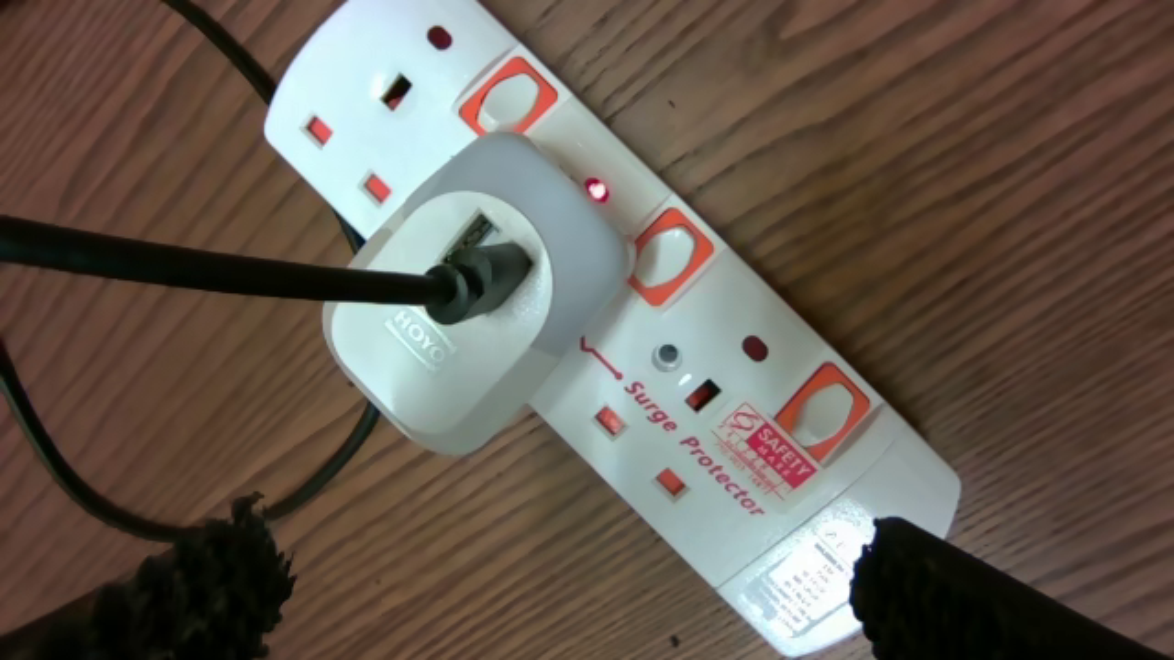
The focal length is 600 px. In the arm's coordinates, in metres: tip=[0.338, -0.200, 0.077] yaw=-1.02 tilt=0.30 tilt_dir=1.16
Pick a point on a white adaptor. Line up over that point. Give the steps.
White adaptor: pixel (666, 363)
Going straight down, the gripper lands at: (623, 423)
Error right in the image ≈ 0.011 m
Error up in the image ≈ 0.017 m
Image right, in the arm's axes = (cos(yaw), sin(yaw)) = (cos(-1.02), sin(-1.02)) = (0.523, -0.852)
Image up, in the arm's axes = (-sin(yaw), cos(yaw)) = (0.852, 0.523)
Move = error right * image right + error up * image up = 0.011 * (0.523, -0.852) + 0.017 * (0.852, 0.523) = (0.020, 0.000) m
Goal = tip + move = (0.338, -0.200) + (0.020, 0.000) = (0.358, -0.200) m
Length of the move = sqrt(0.020^2 + 0.000^2) = 0.02000 m
Lined up to begin with (within 0.02 m)? 0.02000 >= 0.02, so no
